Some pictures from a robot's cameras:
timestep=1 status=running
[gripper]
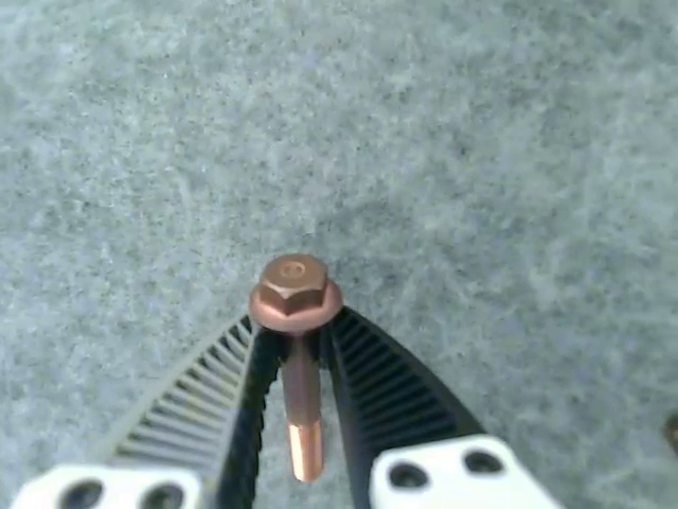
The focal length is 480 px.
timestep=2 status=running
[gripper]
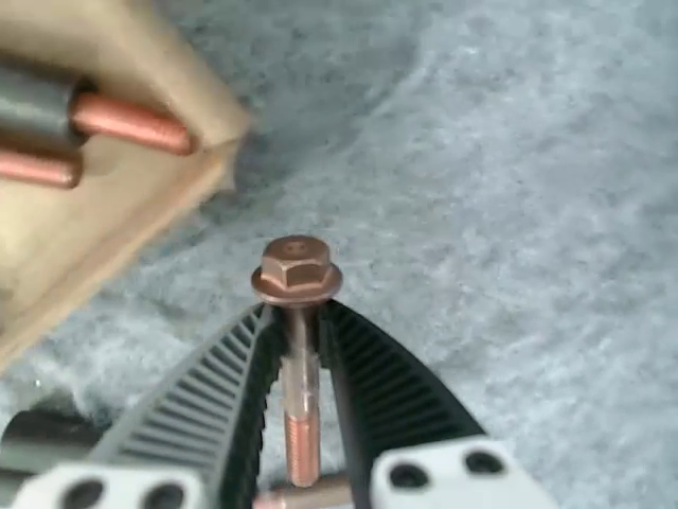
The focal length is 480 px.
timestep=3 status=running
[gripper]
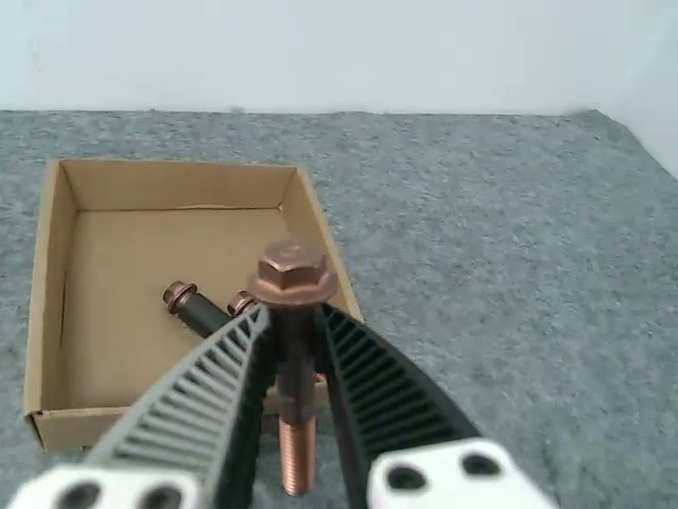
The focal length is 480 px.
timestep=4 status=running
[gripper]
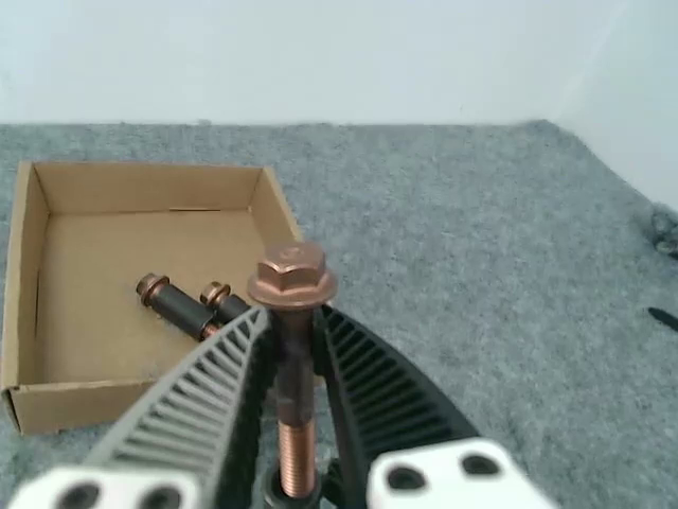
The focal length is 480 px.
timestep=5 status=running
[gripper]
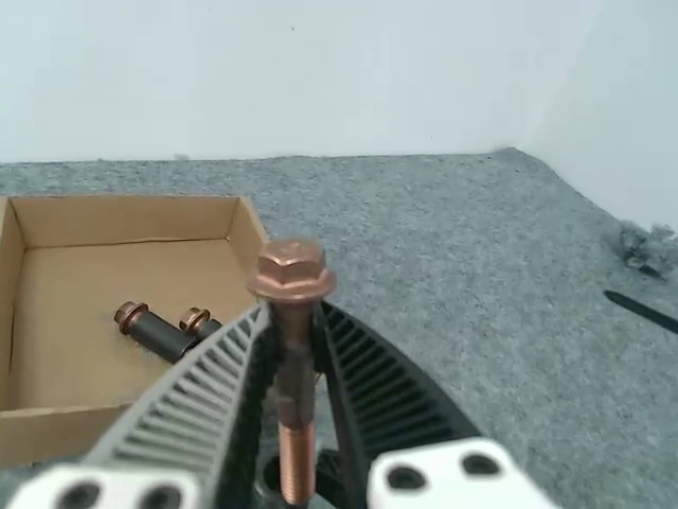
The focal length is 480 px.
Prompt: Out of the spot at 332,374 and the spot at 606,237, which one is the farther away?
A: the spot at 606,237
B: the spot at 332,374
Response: A

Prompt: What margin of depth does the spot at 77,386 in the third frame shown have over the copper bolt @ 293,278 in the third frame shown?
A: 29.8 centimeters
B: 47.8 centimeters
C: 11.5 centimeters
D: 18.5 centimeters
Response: C

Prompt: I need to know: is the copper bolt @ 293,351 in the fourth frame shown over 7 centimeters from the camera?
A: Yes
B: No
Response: A

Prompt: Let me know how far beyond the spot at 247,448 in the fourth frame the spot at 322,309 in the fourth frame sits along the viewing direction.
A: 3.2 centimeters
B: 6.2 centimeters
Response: A

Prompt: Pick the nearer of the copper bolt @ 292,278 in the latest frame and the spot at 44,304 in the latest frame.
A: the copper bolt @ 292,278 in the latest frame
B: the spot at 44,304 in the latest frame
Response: A

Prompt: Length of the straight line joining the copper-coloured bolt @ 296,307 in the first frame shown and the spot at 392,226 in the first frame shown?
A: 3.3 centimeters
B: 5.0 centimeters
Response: B

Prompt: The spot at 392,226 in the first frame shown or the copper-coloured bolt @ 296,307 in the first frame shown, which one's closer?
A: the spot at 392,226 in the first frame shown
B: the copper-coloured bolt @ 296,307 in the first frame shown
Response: B

